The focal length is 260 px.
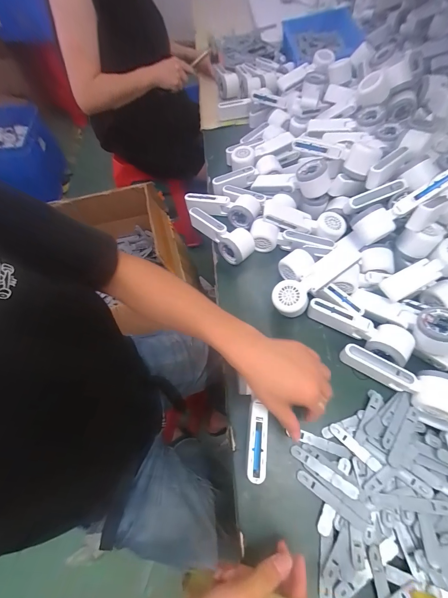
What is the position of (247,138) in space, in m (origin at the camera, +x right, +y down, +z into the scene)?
(0.058, -0.392, 0.648)

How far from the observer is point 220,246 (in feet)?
1.76

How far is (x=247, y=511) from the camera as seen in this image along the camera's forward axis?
0.36 m

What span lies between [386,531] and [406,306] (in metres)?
0.32

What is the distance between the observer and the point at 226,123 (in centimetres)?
75.2

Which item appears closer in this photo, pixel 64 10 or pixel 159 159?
pixel 64 10

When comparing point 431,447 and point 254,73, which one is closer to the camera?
point 431,447

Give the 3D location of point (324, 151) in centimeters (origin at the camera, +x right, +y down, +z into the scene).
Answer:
(19.6, -28.8, 51.8)

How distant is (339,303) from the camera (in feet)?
1.49

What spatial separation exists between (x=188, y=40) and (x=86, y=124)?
1199mm

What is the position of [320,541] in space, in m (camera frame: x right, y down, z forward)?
(0.124, 0.311, 0.340)

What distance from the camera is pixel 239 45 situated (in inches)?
34.06

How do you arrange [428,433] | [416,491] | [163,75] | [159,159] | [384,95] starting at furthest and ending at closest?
[159,159] > [163,75] > [384,95] > [428,433] > [416,491]

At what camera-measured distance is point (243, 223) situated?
57.4 centimetres

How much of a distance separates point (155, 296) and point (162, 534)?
17.76 inches

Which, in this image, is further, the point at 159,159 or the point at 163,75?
the point at 159,159

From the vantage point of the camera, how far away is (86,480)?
41.6cm

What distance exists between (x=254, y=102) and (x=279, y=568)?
35.41 inches

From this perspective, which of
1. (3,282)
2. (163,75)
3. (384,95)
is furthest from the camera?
(163,75)

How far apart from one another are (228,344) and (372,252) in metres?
0.36

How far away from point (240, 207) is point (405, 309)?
35.3 centimetres

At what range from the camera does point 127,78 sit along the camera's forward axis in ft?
2.32

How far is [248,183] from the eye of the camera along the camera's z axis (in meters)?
0.63
